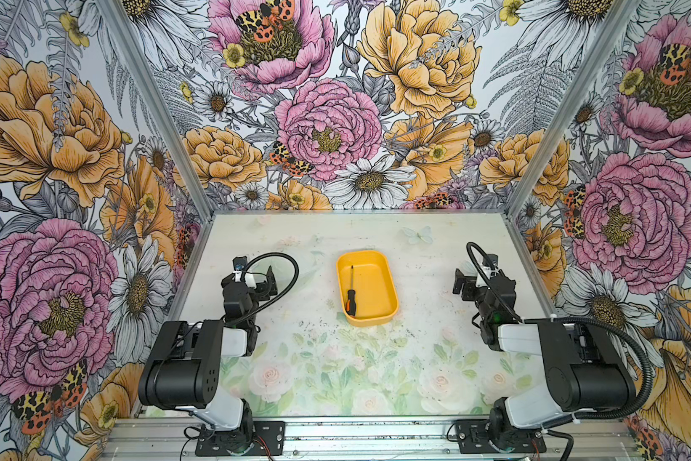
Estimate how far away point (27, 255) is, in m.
0.566
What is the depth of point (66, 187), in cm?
64.6
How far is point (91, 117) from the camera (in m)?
0.705
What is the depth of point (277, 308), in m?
0.977
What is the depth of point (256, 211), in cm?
128.5
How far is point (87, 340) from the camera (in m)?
0.697
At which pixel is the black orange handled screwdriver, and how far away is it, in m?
(351, 309), 0.948 m
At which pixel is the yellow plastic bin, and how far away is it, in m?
(369, 273), 1.056 m
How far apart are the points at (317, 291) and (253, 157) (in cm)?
50.4
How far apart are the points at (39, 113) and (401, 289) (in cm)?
93.9
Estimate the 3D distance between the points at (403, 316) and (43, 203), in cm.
87.5
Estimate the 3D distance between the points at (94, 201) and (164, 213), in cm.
28.4
